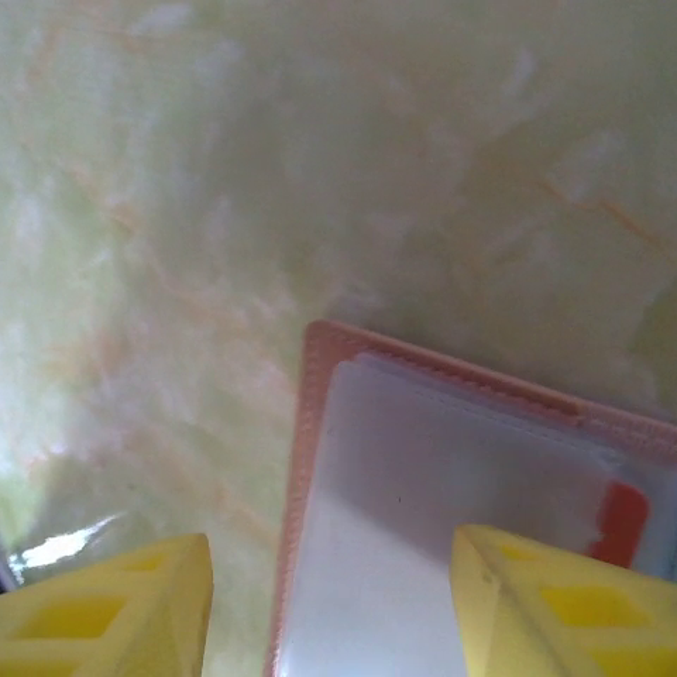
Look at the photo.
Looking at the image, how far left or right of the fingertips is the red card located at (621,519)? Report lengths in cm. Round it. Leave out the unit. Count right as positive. 5
